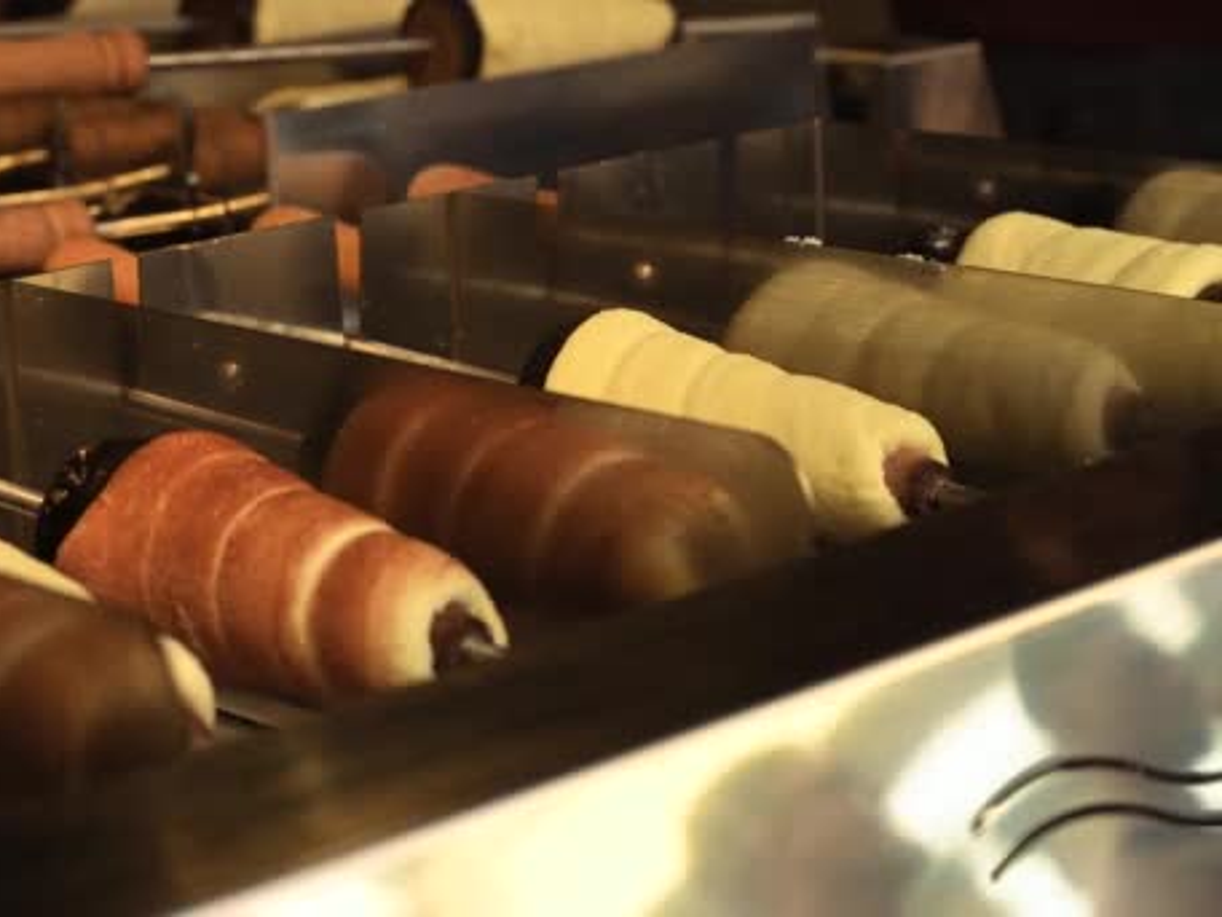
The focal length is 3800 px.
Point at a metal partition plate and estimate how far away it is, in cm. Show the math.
Pixel: (545, 116)
Edges: (272, 164), (818, 73)
Apparent size = √((818 − 272)² + (164 − 73)²) = 554 px
Actual size ≈ 29.9 cm
Distance from the camera = focal length × actual size / apparent size = 3800 × 29.9 / 554 = 205.1 cm
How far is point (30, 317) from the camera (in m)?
1.522
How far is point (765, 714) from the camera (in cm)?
117.4
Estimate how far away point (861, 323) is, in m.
1.466
